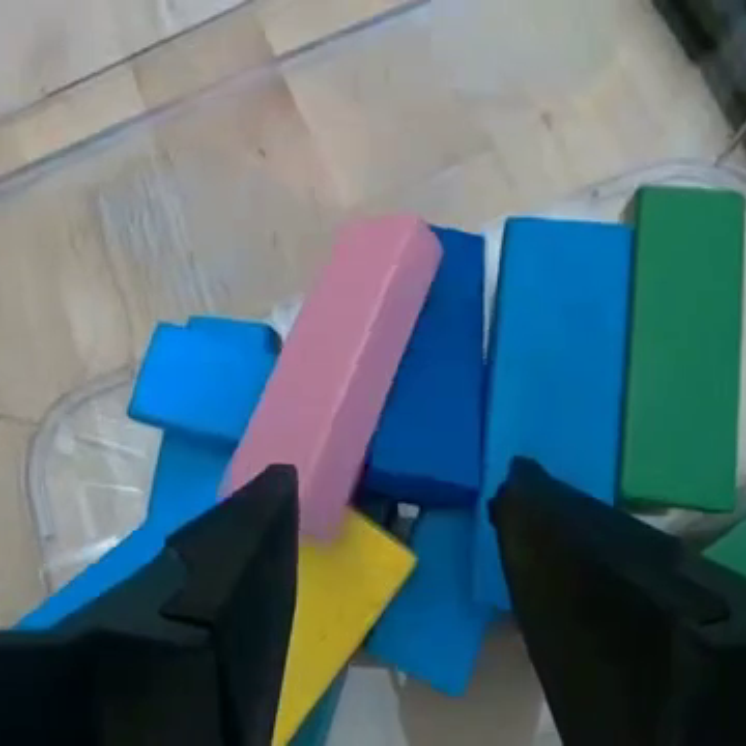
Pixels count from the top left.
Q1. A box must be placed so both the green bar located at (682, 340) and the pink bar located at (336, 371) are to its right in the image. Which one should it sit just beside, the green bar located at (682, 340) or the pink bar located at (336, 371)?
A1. the pink bar

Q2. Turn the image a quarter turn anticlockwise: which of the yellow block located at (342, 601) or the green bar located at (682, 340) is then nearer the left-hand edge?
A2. the green bar

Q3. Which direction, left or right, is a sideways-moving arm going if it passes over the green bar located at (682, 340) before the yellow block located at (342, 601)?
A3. left

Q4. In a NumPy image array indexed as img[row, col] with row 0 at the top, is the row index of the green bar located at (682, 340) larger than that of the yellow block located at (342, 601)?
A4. no

